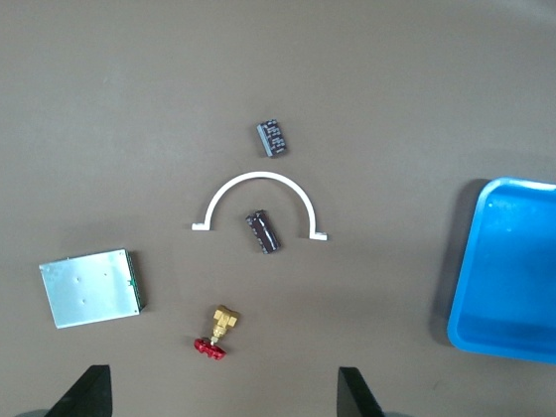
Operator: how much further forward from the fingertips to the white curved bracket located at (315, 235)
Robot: 15.9 in or so.
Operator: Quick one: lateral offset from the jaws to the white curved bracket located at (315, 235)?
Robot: 4.2 in to the right, roughly.
